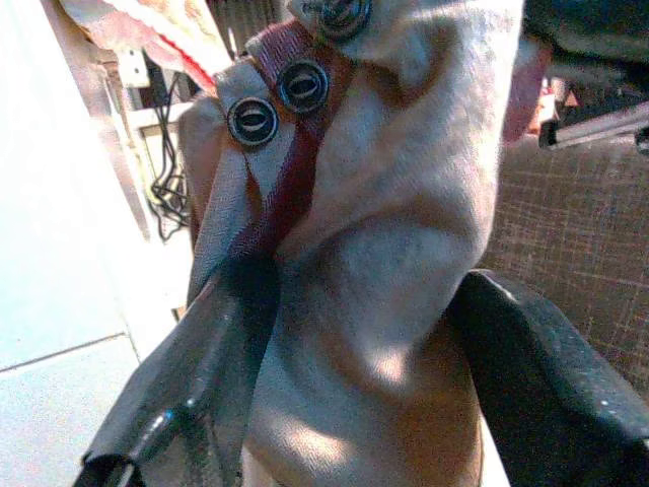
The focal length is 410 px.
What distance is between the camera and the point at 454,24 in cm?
6.1

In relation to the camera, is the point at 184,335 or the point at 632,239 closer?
the point at 184,335

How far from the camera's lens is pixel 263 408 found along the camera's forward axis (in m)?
0.09

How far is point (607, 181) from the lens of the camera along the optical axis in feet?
1.63

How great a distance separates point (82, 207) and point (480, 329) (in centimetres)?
26.4

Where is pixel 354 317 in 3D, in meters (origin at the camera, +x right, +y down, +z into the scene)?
(0.005, 0.014, 0.083)

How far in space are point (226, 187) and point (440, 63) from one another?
5.0 centimetres

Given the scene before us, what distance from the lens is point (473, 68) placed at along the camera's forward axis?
62 mm

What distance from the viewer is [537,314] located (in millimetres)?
69

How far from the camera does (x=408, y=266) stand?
76 millimetres

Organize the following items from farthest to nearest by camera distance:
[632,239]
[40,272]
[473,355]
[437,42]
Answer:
1. [632,239]
2. [40,272]
3. [473,355]
4. [437,42]

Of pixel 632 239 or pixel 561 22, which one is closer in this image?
pixel 561 22

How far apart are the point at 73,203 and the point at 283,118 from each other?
231 mm

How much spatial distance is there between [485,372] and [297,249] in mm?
46

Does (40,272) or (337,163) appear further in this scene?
(40,272)

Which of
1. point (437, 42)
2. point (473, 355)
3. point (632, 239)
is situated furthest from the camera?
point (632, 239)

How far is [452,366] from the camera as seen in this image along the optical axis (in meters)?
0.09

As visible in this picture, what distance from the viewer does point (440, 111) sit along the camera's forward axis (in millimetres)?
64

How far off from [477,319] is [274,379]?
0.05 metres

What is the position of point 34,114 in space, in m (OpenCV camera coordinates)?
(-0.170, -0.076, 0.239)

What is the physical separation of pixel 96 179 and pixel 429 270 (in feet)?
0.83

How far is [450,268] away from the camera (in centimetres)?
7.6

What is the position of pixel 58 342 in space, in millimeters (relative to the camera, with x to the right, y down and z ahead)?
(-183, 67, 280)
